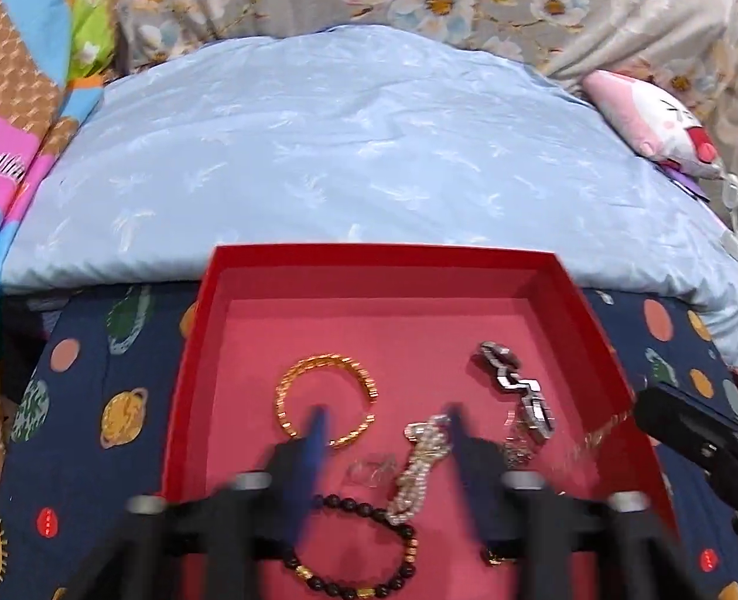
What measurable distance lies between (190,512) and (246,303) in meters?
0.182

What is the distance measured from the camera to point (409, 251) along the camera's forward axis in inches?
9.10

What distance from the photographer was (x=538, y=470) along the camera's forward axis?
0.180 metres

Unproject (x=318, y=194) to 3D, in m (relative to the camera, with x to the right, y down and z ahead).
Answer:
(-0.042, -0.087, 0.284)

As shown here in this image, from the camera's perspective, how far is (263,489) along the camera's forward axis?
75mm

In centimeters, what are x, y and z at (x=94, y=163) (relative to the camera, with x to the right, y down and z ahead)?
(-31.1, -15.8, 29.7)

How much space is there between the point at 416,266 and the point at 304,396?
11.1 centimetres

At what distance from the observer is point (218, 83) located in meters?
0.502

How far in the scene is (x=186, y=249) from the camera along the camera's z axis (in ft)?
0.751

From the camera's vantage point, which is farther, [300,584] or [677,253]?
[677,253]

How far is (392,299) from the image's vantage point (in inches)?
10.08

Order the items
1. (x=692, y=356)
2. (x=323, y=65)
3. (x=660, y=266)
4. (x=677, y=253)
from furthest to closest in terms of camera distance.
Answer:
(x=323, y=65)
(x=677, y=253)
(x=660, y=266)
(x=692, y=356)

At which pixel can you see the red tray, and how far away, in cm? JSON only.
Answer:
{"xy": [386, 272], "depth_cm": 24.0}

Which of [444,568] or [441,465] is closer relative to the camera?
[444,568]

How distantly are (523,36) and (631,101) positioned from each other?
337 millimetres

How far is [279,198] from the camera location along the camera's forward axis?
0.275m

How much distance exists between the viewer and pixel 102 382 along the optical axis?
191 millimetres

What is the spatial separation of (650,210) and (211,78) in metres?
0.761

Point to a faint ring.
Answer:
[372,468]
